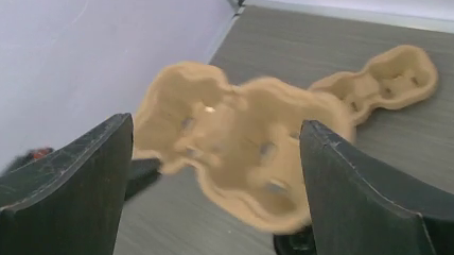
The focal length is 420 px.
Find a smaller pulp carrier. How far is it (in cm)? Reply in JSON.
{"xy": [380, 82], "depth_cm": 71.1}
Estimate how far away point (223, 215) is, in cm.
75.5
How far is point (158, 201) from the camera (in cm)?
84.0
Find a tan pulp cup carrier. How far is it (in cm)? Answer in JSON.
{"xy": [242, 135], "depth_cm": 32.7}
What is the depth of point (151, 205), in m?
0.842
